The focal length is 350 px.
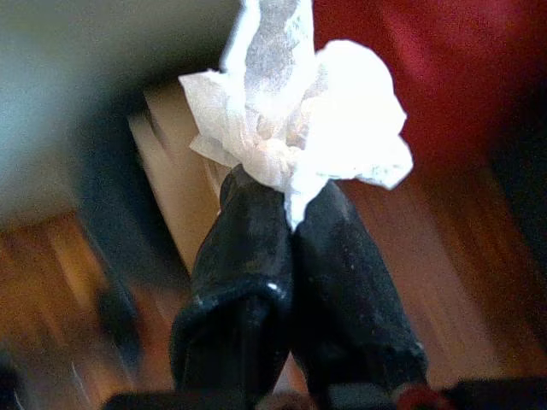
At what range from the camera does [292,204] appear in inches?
2.45

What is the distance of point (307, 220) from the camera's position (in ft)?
0.200

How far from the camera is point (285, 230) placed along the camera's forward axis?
0.059 metres

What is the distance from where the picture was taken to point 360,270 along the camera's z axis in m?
0.057

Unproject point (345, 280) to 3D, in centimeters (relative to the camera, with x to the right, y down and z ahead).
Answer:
(1.2, 1.3, 5.6)

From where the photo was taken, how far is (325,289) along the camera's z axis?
0.182 ft

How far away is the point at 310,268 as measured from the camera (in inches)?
2.24

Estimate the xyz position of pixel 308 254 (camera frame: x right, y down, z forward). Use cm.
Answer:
(0.6, 0.9, 5.8)

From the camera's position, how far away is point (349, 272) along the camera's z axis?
0.184 feet

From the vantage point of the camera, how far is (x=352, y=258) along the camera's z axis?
0.188ft

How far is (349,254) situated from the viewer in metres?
0.058
